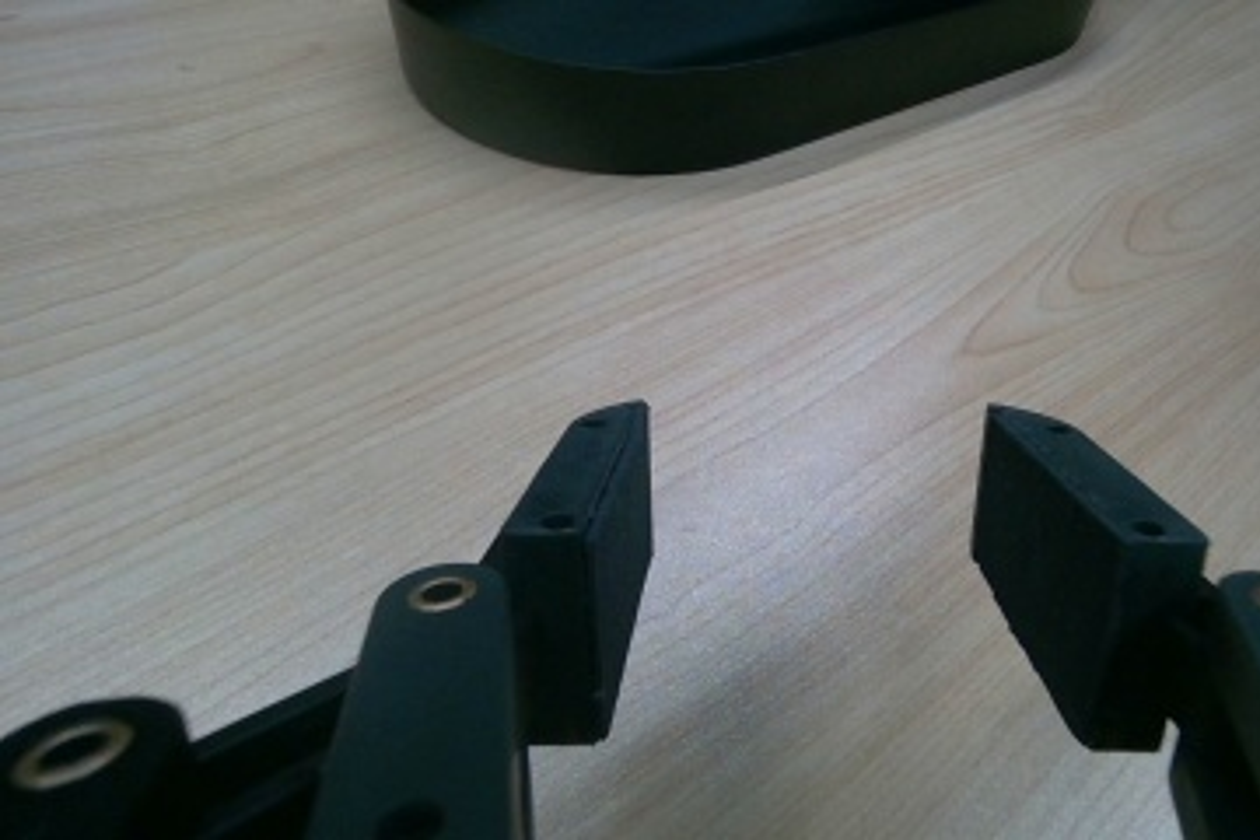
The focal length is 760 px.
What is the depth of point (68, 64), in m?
0.232
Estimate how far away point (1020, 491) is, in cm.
8.7
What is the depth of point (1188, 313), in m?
0.203
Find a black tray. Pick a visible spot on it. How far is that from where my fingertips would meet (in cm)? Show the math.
Where the fingertips would meet: at (807, 471), depth ≈ 11.4 cm
Black tray: at (603, 85), depth ≈ 20.0 cm
Ahead = object depth − fingertip depth = 20.0 − 11.4 = 8.6 cm
Right of the fingertips ≈ -4.6 cm
Down from the fingertips ≈ -9.6 cm
Total distance = √(ahead² + right² + down²) = √(8.6² + (-4.6)² + (-9.6)²) = 13.7 cm
